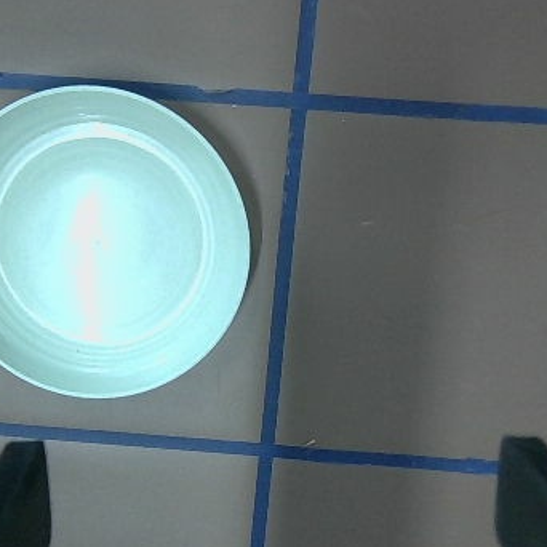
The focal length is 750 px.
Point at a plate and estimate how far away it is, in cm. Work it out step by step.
Location: (93, 235)
Endpoints: (91, 87), (91, 397)
Apparent size = 397 - 87 = 310 px
Actual size ≈ 19.7 cm
Distance = focal length × actual size / apparent size = 750 × 19.7 / 310 = 47.7 cm
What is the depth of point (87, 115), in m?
0.460
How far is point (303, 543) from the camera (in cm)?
53.6
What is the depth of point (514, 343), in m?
0.494
